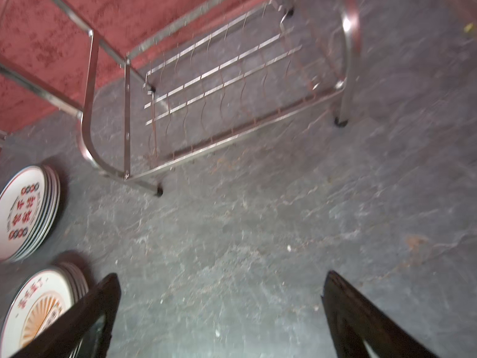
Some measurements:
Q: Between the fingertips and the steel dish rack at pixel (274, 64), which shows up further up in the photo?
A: The steel dish rack at pixel (274, 64) is further up in the photo.
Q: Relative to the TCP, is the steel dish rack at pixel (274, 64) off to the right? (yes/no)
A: yes
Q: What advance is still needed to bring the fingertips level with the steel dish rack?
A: Around 34.1 cm to go.
